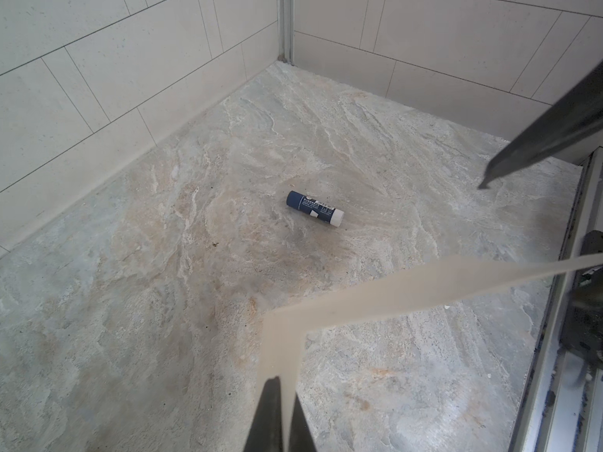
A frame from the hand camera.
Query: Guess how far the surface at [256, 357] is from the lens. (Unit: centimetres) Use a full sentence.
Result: The surface at [256, 357] appears at a camera distance of 32.4 centimetres.
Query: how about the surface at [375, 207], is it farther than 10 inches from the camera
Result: yes
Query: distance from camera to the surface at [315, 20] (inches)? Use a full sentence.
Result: The surface at [315, 20] lies at roughly 27.7 inches from the camera.
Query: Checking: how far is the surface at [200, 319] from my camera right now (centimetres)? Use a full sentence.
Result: Along the camera's viewing axis, the surface at [200, 319] is 34.7 centimetres out.
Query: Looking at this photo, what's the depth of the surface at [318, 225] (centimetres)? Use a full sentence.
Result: From where the picture was taken, the surface at [318, 225] is about 44.4 centimetres away.
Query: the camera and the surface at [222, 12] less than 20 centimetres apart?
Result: no
